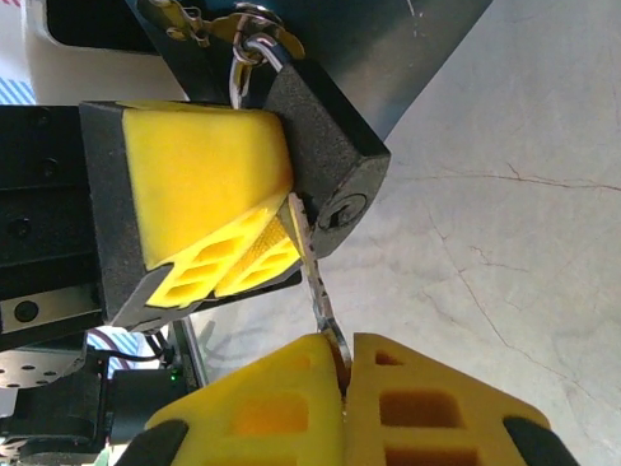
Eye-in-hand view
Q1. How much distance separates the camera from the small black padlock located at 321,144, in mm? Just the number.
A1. 93

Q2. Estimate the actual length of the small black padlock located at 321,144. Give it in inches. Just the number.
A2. 1.4

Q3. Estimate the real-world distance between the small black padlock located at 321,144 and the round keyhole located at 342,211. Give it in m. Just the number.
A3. 0.015

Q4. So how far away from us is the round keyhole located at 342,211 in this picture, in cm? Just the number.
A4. 9.9

